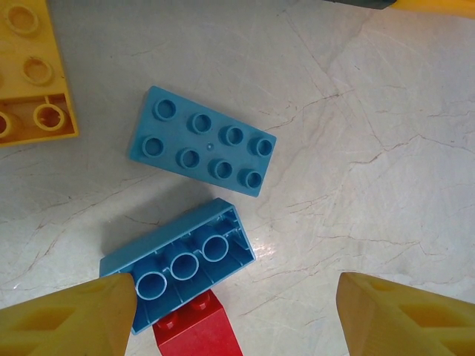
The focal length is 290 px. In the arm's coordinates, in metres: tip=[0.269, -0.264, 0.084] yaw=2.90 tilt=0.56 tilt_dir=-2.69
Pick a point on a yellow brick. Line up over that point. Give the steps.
Yellow brick: pixel (26, 73)
Where the gripper would land: (193, 248)
Error right in the image ≈ -0.059 m
Error up in the image ≈ 0.072 m
Image right, in the arm's axes = (cos(yaw), sin(yaw)) = (cos(2.90), sin(2.90)) = (-0.971, 0.239)
Image up, in the arm's axes = (-sin(yaw), cos(yaw)) = (-0.239, -0.971)
Move = error right × image right + error up × image up = -0.059 × (-0.971, 0.239) + 0.072 × (-0.239, -0.971) = (0.040, -0.084) m
Target = tip + move = (0.269, -0.264) + (0.040, -0.084) = (0.309, -0.348) m
Length of the move = √(0.040² + (-0.084)²) = 0.093 m
Already lined up (within 0.02 m)? 0.093 ≥ 0.02, so no
